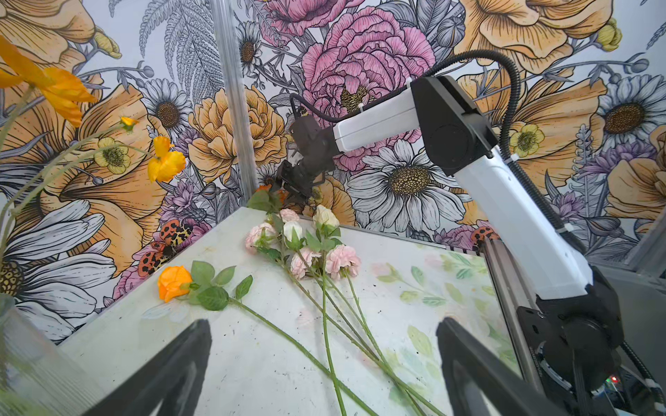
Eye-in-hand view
Question: Fingertips to the stem seen at x=232, y=301: how far?
Answer: Around 41.4 centimetres.

Question: Looking at the image, how far left or right of the fingertips is the pink bloom seen at x=343, y=257?
Answer: 3.7 centimetres to the right.

Question: Advance the TCP 60 centimetres along its approach direction: would it remain short of the pink bloom seen at x=343, y=257?
Answer: Nope.

